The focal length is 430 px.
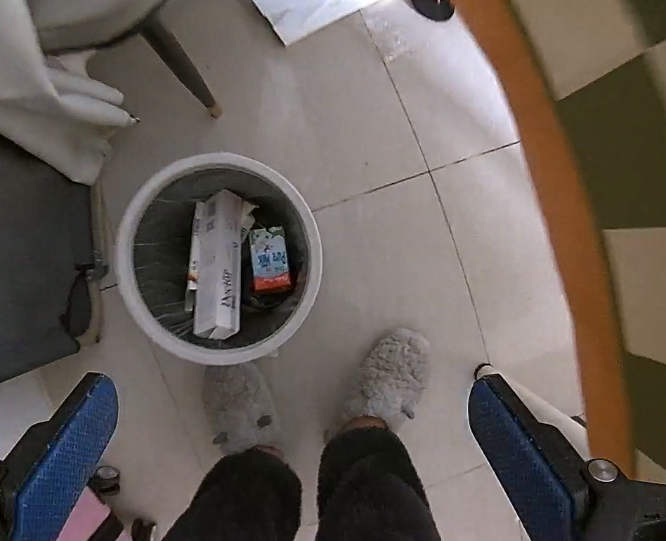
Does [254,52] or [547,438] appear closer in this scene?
[547,438]

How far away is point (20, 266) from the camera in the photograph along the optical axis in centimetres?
50.9

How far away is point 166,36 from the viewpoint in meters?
0.41

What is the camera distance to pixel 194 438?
0.76 meters

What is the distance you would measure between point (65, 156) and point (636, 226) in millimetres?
736

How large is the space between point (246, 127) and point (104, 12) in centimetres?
43.2

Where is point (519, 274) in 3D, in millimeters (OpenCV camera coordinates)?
(357, 10, 772)

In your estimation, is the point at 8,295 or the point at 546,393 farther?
the point at 546,393

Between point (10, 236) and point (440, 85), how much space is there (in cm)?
77.0

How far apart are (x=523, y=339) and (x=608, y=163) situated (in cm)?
66.9

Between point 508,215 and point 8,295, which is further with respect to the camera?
point 508,215

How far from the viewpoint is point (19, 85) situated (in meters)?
0.34

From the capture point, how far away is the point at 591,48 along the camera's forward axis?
156 millimetres

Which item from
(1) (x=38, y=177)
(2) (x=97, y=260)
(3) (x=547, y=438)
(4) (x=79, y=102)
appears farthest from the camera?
(2) (x=97, y=260)

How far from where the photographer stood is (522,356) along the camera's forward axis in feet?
2.57

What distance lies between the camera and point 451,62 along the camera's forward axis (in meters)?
0.74

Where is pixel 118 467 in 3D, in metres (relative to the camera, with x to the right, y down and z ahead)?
(-0.435, 0.418, 0.751)

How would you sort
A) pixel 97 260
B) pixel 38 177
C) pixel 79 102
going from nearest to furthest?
1. pixel 79 102
2. pixel 38 177
3. pixel 97 260

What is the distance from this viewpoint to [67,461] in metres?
0.07

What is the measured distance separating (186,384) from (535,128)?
2.337 ft

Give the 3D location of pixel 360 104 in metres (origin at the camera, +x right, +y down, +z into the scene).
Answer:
(0.054, -0.298, 0.740)

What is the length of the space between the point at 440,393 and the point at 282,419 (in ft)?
0.98

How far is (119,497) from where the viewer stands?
2.477 feet
